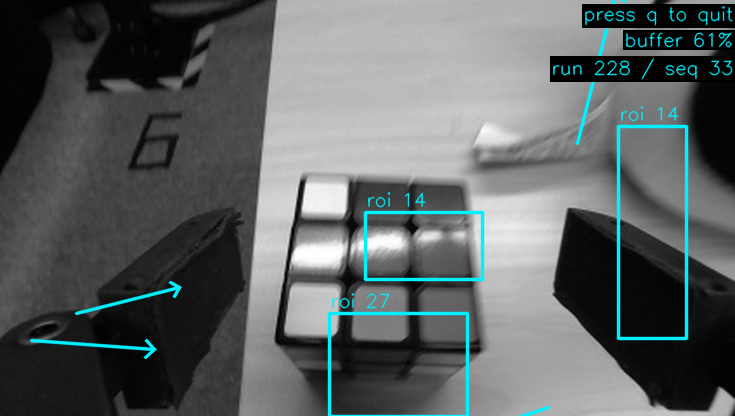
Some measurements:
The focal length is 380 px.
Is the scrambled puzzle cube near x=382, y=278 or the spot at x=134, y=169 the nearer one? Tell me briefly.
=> the scrambled puzzle cube near x=382, y=278
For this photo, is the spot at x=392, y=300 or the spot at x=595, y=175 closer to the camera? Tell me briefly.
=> The spot at x=392, y=300 is nearer the lens.
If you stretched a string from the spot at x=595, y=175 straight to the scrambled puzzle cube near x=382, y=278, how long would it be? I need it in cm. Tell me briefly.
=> Roughly 15 centimeters in a straight line.
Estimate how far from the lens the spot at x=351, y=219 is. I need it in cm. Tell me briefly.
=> Somewhere near 12 centimeters.
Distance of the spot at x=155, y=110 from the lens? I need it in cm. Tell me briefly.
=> Depth: 113 centimeters.
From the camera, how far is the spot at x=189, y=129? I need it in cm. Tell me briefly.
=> Estimated at 108 centimeters.
